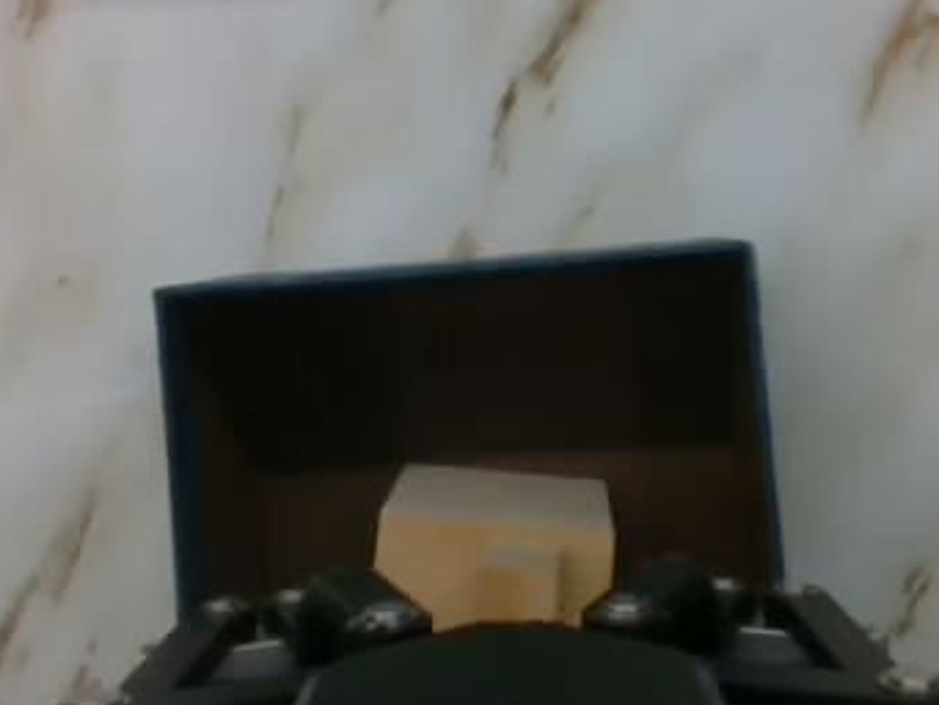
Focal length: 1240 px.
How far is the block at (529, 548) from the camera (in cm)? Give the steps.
Physical size ≈ 5.9 cm
Edge pixels: (375, 548), (612, 548)
Apparent size = 612 - 375 = 237 px
Distance from the camera = focal length × physical size / apparent size = 1240 × 5.9 / 237 = 30.9 cm
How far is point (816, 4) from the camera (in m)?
0.362
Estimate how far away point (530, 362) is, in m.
0.364
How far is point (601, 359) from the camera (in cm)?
36.3
